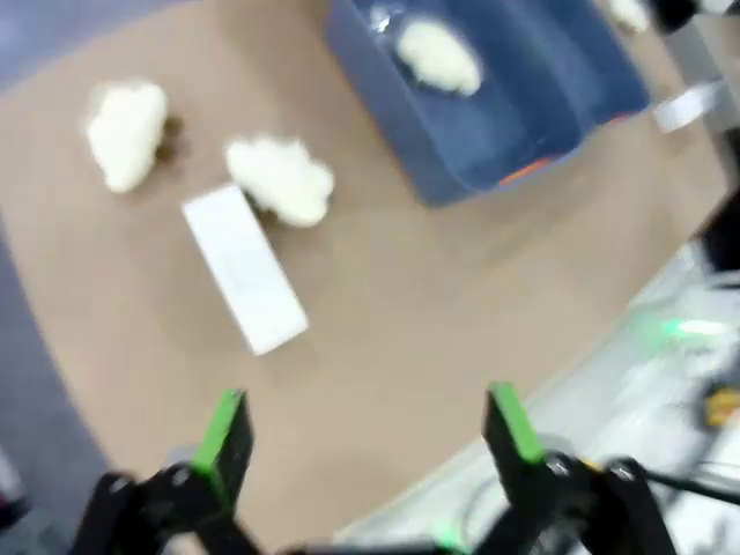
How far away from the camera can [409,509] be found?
571mm

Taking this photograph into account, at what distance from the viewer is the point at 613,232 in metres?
0.524

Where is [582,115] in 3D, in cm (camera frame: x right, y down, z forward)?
(31.4, -24.9, 52.9)

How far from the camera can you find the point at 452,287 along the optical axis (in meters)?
0.439

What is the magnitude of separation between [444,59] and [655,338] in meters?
0.703

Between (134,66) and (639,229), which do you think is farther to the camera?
(639,229)

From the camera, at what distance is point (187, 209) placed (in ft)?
0.986

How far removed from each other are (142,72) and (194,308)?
259 mm

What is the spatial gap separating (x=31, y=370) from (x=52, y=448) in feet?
0.849

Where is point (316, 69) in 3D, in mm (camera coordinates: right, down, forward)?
(-59, -235, 418)

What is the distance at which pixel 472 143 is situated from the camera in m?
0.460

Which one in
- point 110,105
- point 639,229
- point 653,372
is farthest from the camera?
point 653,372

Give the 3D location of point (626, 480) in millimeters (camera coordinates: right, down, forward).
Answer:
(64, 49, 82)

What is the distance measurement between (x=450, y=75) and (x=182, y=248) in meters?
0.332

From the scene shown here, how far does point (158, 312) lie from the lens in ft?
1.154

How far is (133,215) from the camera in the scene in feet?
1.149

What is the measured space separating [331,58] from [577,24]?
0.395m

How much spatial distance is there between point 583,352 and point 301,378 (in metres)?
0.355

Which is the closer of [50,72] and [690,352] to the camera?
[50,72]

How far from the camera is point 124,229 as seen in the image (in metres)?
0.347

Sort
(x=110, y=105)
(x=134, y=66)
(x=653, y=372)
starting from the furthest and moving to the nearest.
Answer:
(x=653, y=372), (x=134, y=66), (x=110, y=105)

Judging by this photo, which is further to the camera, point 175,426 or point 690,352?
point 690,352

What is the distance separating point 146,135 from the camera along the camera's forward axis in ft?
1.072
